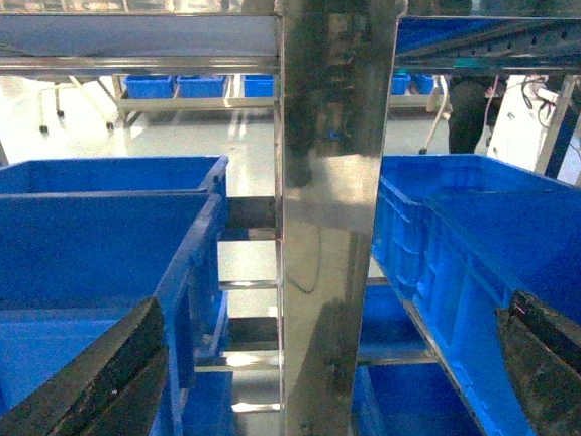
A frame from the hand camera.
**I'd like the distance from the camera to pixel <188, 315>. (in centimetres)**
It's roughly 40.3 cm from the lens.

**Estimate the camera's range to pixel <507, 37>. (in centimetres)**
Close to 36.2 cm.

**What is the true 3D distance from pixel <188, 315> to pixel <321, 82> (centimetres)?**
Roughly 32.1 cm in a straight line.

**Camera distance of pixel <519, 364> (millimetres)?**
Around 93 mm.

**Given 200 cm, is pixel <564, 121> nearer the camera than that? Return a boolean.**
True

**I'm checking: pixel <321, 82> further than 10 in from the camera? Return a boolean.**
False

